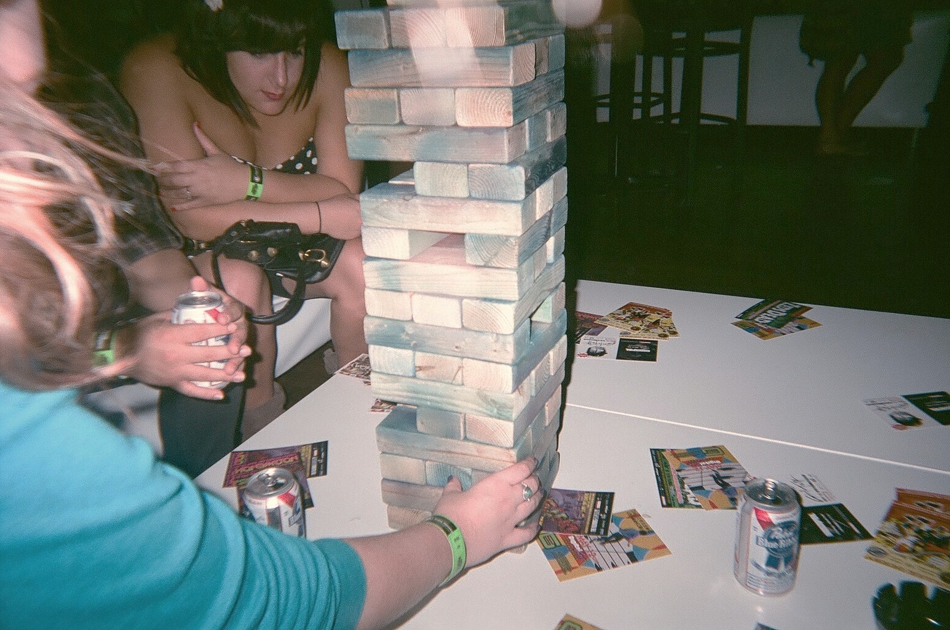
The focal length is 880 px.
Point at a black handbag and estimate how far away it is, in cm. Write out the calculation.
Position in the image: (278, 258)
Edges: (207, 243), (331, 269)
Size in the image = √((331 - 207)² + (269 - 243)²) = 127 px
Physical size ≈ 24.3 cm
Depth = focal length · physical size / size in the image = 880 · 24.3 / 127 = 168.4 cm
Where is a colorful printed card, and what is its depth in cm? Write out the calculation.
Position in the image: (602, 547)
Edges: (546, 558), (658, 537)
Size in the image = √((658 - 546)² + (558 - 537)²) = 114 px
Physical size ≈ 12.7 cm
Depth = focal length · physical size / size in the image = 880 · 12.7 / 114 = 98.0 cm
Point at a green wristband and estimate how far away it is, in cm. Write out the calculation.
Position in the image: (452, 544)
Edges: (440, 514), (459, 573)
Size in the image = √((459 - 440)² + (573 - 514)²) = 62 px
Physical size ≈ 6.2 cm
Depth = focal length · physical size / size in the image = 880 · 6.2 / 62 = 88.0 cm
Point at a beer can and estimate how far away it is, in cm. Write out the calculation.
Position in the image: (768, 538)
Edges: (763, 594), (770, 479)
Size in the image = √((770 - 763)² + (594 - 479)²) = 115 px
Physical size ≈ 11.6 cm
Depth = focal length · physical size / size in the image = 880 · 11.6 / 115 = 88.8 cm
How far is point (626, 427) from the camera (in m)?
1.203
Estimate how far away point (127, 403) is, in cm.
149.2
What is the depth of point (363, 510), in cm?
106.9
